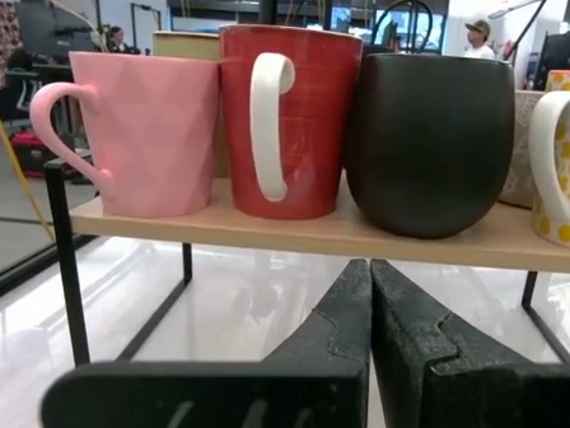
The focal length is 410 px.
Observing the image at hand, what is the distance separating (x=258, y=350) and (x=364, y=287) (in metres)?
0.328

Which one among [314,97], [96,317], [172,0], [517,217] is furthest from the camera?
[172,0]

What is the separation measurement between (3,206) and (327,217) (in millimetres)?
3744

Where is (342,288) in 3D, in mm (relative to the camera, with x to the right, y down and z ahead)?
(12, 16, 86)

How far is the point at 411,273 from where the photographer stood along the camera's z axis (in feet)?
1.740

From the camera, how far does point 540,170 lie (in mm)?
232

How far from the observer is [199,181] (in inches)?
11.62

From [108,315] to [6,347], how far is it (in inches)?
3.34

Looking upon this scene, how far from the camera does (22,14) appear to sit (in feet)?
12.408

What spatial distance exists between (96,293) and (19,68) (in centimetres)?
452.3

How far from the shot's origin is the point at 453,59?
214 mm

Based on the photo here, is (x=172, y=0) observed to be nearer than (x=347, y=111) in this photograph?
No

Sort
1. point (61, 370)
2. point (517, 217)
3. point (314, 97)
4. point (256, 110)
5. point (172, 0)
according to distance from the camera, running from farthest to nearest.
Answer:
point (172, 0)
point (61, 370)
point (517, 217)
point (314, 97)
point (256, 110)

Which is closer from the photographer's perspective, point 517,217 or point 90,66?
point 90,66

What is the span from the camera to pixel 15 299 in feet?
1.533

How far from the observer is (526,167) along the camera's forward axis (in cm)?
30.4

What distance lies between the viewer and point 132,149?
10.57 inches

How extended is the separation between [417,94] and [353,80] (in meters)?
0.063

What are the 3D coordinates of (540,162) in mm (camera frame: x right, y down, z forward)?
(152, -31, 229)

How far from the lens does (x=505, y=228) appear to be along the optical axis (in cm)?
28.2

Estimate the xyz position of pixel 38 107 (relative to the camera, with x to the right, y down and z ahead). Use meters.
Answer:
(-0.132, -0.058, 0.237)

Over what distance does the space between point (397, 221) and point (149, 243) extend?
0.437 metres

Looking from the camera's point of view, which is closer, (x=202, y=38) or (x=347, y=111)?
(x=347, y=111)
